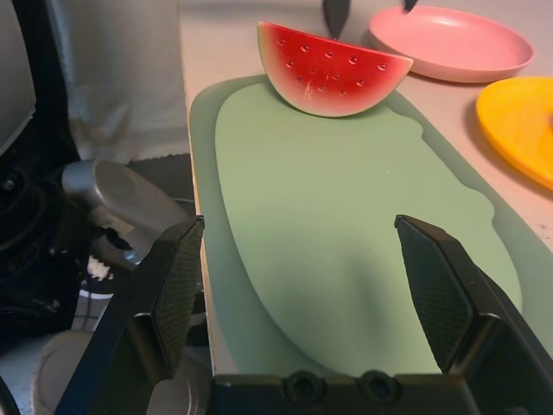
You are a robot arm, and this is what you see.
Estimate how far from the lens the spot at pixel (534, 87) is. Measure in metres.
Roughly 0.342 m from the viewpoint.
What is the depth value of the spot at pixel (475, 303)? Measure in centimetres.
The camera is 8.0 cm from the spot at pixel (475, 303).
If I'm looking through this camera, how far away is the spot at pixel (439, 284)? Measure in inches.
Its depth is about 3.8 in.
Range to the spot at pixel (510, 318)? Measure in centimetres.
About 7.6 cm.
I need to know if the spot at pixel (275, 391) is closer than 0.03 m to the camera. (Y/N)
N
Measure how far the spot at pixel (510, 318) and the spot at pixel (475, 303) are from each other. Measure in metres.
Close to 0.007 m.
